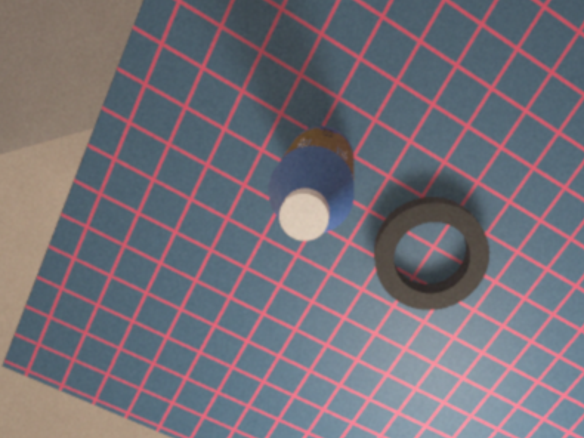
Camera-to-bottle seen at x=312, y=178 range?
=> 340 millimeters
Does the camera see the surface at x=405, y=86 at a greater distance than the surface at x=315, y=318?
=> no
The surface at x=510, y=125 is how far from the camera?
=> 467 millimeters
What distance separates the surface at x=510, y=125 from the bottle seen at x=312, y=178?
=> 239 millimeters
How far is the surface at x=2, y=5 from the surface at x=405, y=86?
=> 691 millimeters
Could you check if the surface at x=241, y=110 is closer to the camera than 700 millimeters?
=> yes
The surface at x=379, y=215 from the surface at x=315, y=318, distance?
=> 135 millimeters
